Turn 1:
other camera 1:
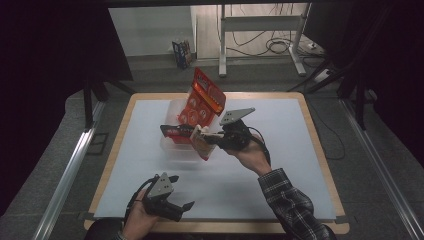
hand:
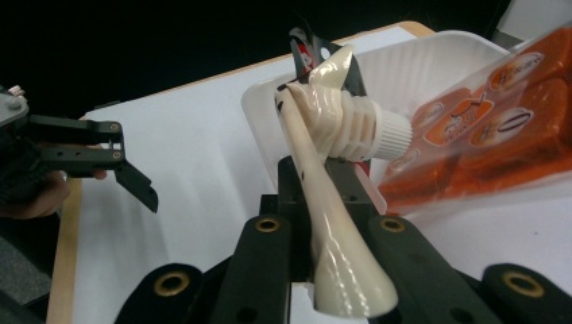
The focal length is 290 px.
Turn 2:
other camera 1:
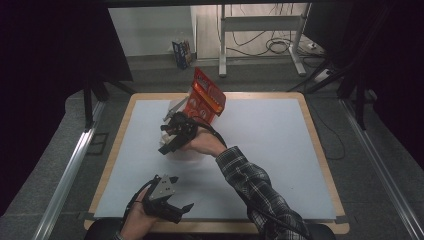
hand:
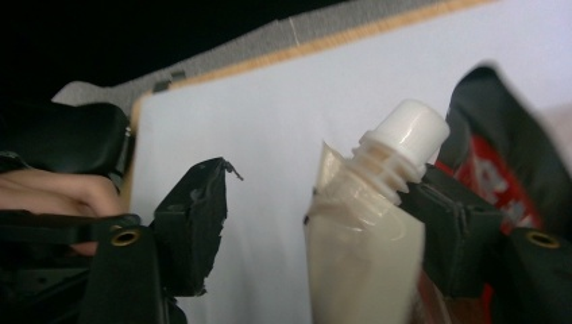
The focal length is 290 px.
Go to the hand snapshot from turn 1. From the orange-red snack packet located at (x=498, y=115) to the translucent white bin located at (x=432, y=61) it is 13.3 centimeters.
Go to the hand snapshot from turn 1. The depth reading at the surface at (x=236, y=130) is 35.2 centimeters.
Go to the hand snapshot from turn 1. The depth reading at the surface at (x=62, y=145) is 21.1 centimeters.
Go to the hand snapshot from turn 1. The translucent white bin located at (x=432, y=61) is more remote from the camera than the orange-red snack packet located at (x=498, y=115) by 11.0 centimeters.
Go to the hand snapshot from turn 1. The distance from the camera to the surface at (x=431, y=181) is 21.5 centimeters.
